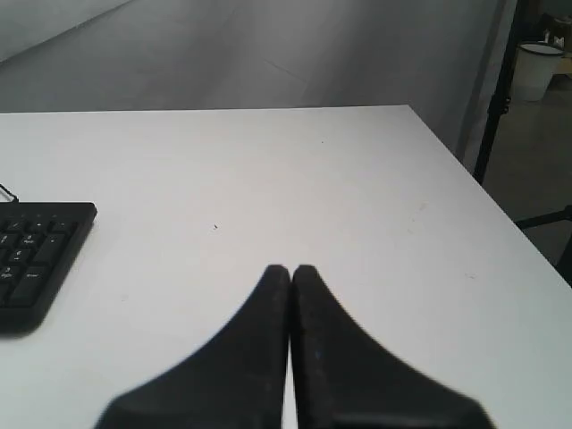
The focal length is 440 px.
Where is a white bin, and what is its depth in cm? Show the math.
Location: (541, 67)
Edge pixels: (531, 101), (542, 43)
Apparent size = sqrt((542 - 531)^2 + (101 - 43)^2) = 59 px
Physical size ≈ 41.3 cm
Distance = focal length * physical size / apparent size = 440 * 41.3 / 59 = 308.0 cm
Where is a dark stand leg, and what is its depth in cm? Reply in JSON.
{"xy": [496, 99], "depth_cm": 92.8}
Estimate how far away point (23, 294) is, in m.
0.318
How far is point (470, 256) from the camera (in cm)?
39.8
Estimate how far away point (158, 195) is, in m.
0.469
